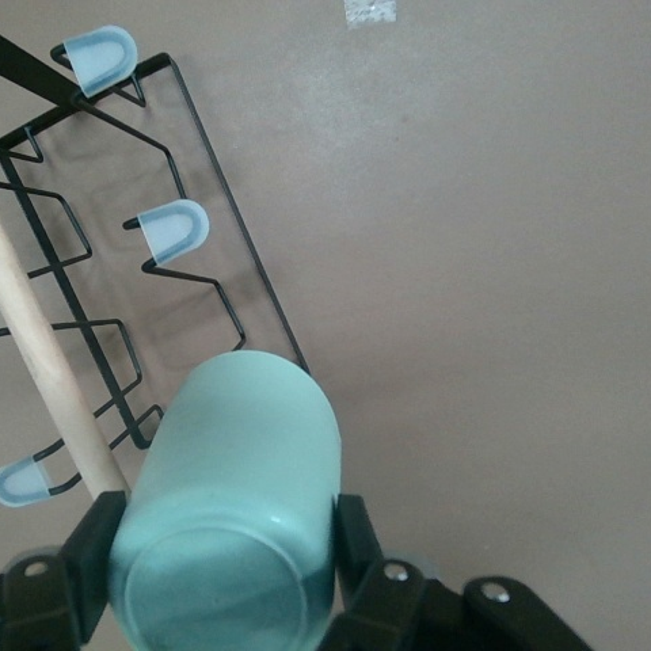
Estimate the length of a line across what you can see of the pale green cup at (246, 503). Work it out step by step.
True size ≈ 5.3 cm
Edge pixels: (131, 496), (333, 509)
Size in the image = √((333 − 131)² + (509 − 496)²) = 202 px
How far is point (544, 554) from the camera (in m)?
0.36
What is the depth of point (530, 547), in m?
0.36
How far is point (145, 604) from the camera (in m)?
0.13
